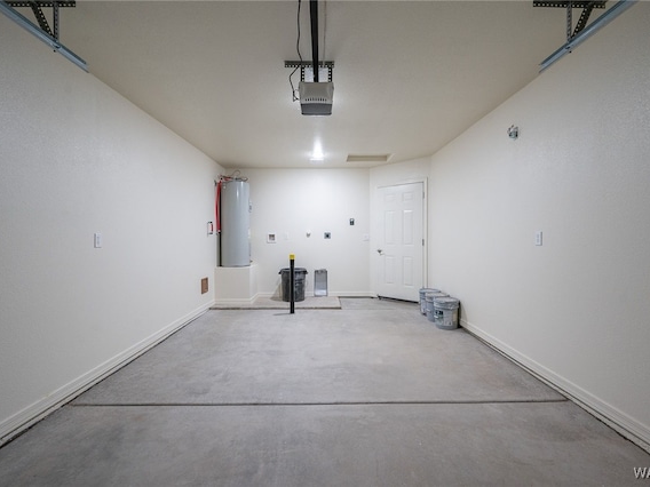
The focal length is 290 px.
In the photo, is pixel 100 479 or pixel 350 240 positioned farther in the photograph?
pixel 350 240

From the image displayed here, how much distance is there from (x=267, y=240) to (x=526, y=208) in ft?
14.0

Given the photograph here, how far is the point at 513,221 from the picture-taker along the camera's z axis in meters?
2.74

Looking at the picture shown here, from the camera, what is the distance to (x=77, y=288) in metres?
2.26

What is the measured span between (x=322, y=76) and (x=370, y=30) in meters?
0.58

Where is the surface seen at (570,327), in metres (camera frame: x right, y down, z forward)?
(1.78, 0.61, 2.08)

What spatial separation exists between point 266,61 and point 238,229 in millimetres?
3268

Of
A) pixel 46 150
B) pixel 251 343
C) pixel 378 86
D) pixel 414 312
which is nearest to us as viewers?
pixel 46 150

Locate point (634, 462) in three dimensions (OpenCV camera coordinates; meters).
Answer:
(1.59, 1.12, 1.47)

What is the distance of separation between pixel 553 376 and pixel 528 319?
0.48 meters

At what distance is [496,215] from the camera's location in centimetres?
303

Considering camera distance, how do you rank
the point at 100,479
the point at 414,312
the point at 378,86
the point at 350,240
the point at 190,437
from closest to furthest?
1. the point at 100,479
2. the point at 190,437
3. the point at 378,86
4. the point at 414,312
5. the point at 350,240

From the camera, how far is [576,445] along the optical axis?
1602mm

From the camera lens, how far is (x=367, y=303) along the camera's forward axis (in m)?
5.13

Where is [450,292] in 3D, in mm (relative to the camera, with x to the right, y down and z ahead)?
(1777, 688, 4113)

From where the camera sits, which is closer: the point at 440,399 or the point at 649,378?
the point at 649,378

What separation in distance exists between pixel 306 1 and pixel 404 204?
12.5 feet

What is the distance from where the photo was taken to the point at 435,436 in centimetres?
170

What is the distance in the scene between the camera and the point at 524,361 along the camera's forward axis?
2558 millimetres

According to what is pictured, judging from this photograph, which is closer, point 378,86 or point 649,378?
point 649,378

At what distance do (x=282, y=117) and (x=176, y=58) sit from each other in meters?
1.20

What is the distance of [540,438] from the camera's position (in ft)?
5.46

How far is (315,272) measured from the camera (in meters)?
5.66
